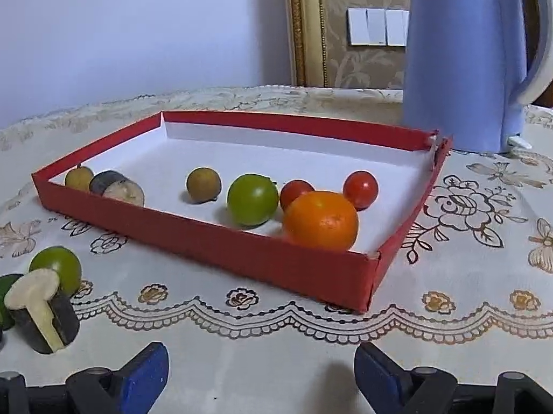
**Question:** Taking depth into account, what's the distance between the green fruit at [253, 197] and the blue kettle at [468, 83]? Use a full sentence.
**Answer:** The straight-line distance between the green fruit at [253, 197] and the blue kettle at [468, 83] is 0.259 m.

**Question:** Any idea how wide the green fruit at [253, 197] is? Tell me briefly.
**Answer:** The green fruit at [253, 197] measures 0.034 m across.

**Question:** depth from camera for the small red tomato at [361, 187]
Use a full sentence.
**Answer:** The small red tomato at [361, 187] sits 0.265 m from the camera.

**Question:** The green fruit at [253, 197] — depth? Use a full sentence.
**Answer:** The range from the camera to the green fruit at [253, 197] is 0.257 m.

